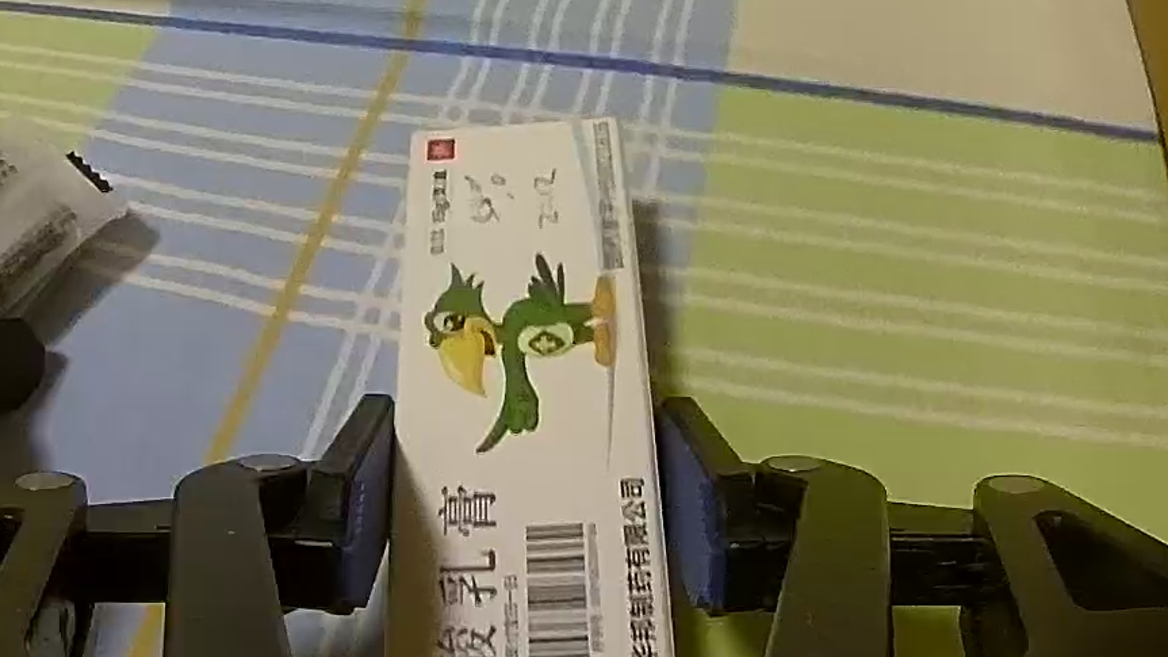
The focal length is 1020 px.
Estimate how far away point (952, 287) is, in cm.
18.6
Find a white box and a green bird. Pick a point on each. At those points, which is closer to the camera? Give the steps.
White box: pixel (524, 588), depth ≈ 12.1 cm
Green bird: pixel (539, 325), depth ≈ 14.5 cm
Depths: 12.1 < 14.5
Closer to the camera: white box
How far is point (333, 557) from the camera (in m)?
0.10
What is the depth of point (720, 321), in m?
0.19
